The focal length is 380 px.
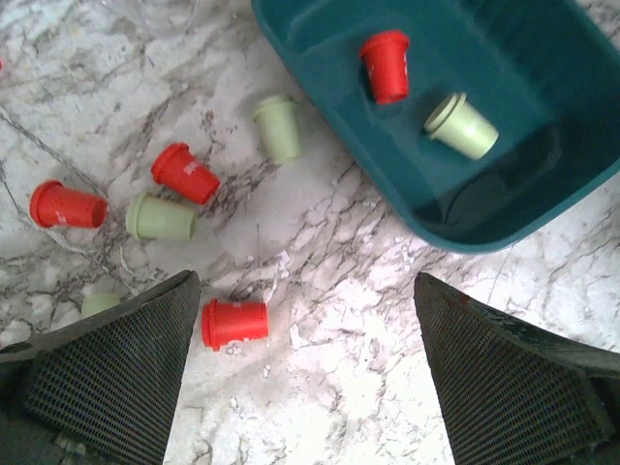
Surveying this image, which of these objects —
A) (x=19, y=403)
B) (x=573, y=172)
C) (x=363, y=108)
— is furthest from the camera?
(x=363, y=108)

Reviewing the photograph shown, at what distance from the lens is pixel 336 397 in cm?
27.5

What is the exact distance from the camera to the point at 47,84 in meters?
0.315

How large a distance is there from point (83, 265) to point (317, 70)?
9.44 inches

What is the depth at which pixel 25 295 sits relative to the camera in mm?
297

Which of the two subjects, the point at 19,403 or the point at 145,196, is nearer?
the point at 19,403

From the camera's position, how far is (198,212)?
0.295 metres

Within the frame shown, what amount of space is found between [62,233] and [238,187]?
0.482ft

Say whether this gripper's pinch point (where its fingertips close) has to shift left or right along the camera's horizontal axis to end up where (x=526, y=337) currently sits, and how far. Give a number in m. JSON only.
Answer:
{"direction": "right", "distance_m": 0.053}

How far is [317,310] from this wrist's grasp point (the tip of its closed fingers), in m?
0.139

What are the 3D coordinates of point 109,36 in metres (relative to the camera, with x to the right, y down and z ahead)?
(-0.168, -0.166, 0.316)

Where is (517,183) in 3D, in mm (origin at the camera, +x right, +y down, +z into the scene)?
(154, -37, 279)

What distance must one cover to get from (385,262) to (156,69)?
0.242m

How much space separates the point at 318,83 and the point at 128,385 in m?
0.259

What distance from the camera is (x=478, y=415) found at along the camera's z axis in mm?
91

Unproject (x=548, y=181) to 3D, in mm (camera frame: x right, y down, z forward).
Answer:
(170, -37, 267)

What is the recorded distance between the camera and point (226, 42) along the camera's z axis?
309 mm

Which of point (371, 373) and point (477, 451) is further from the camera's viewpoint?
point (371, 373)

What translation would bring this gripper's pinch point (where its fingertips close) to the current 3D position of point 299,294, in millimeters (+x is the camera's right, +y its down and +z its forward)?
(-1, 27, 135)

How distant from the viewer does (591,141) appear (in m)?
0.253

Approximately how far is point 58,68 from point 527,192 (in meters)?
0.387

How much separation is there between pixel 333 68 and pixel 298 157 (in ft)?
0.249

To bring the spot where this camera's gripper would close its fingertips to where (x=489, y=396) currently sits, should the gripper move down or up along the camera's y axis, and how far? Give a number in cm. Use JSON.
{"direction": "down", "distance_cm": 1.9}

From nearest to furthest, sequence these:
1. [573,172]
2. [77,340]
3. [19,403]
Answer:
1. [19,403]
2. [77,340]
3. [573,172]

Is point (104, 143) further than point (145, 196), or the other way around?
point (104, 143)

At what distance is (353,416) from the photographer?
27.3 centimetres

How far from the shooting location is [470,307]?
10.1 cm
